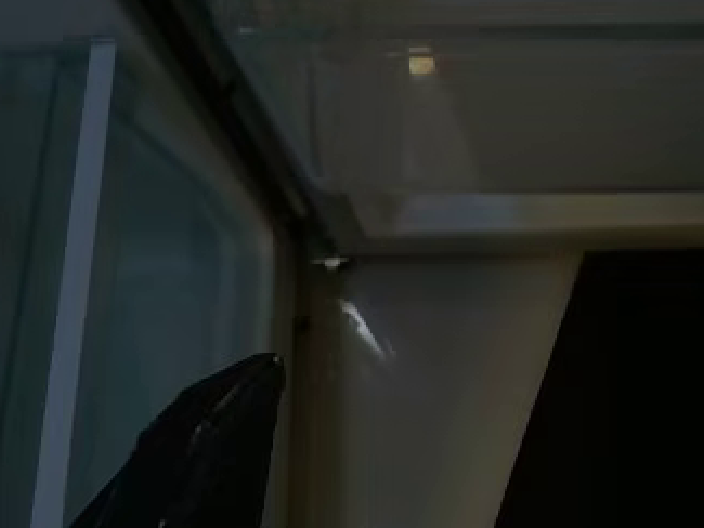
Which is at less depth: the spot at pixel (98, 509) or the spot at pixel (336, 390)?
the spot at pixel (98, 509)
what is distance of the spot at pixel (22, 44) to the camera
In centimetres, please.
roughly 37.2 cm
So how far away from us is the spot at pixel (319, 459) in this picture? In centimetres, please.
roughly 60.9 cm
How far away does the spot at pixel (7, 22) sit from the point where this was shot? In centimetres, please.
roughly 36.0 cm
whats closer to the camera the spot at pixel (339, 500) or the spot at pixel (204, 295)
the spot at pixel (204, 295)
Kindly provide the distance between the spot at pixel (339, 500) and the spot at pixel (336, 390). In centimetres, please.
roughly 7.8 cm
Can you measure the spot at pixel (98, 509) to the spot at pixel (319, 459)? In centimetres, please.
roughly 54.1 cm
